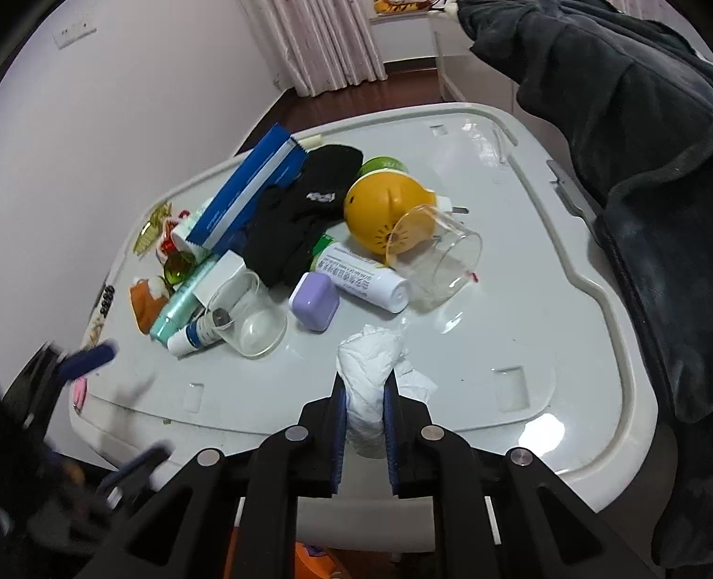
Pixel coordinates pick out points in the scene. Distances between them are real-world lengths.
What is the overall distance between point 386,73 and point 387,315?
6.507ft

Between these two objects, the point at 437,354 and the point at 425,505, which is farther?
the point at 437,354

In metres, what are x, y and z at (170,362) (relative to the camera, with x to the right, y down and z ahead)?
(-0.175, 0.065, 0.222)

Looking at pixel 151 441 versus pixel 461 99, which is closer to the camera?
pixel 151 441

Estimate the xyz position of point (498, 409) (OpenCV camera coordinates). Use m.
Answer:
(0.077, 0.064, 0.133)

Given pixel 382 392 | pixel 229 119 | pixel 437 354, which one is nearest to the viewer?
pixel 382 392

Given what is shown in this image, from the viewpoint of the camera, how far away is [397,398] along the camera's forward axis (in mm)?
93

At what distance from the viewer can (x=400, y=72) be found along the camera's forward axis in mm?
1515

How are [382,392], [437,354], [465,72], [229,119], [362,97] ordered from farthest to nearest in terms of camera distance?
[362,97] > [229,119] > [465,72] > [437,354] > [382,392]

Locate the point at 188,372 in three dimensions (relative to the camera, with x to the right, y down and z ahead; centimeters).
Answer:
(-14.5, 6.8, 20.9)

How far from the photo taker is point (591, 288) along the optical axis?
0.476 ft

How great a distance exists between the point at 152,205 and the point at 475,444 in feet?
2.02

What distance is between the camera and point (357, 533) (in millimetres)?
115

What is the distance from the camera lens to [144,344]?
24.8 cm

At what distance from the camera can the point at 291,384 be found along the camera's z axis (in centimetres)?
17.8

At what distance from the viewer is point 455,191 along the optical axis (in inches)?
9.10

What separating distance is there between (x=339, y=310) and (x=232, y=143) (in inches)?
50.98

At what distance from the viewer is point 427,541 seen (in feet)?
0.34

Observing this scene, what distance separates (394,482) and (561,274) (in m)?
0.18

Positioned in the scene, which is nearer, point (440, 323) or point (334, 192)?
point (440, 323)

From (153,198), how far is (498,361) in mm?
987

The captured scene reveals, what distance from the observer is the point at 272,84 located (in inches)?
57.11

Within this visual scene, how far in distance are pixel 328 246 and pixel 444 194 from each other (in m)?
0.11
